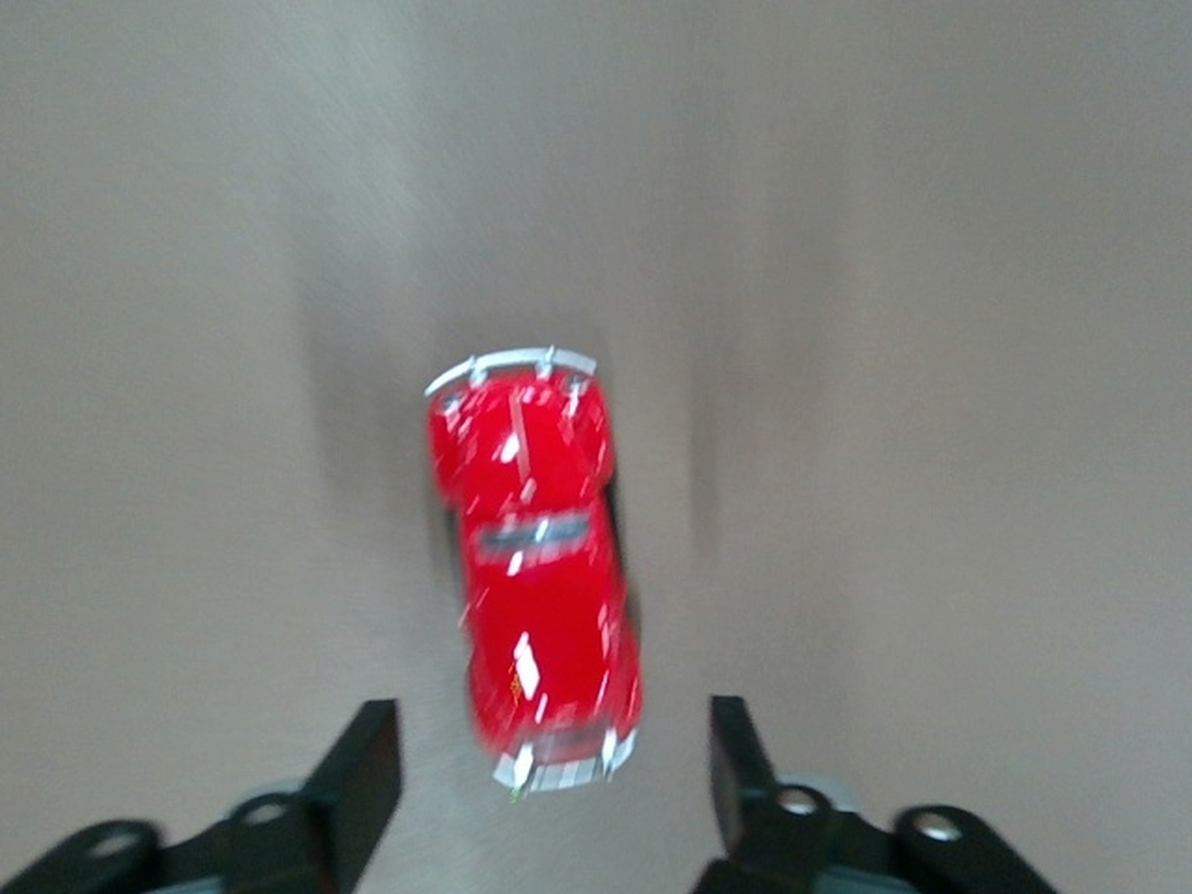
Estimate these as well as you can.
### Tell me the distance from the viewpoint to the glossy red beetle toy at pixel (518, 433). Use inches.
Roughly 6.7 in.

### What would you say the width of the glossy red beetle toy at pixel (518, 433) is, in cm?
About 3.8 cm across.

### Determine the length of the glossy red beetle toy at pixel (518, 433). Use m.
Looks like 0.115 m.

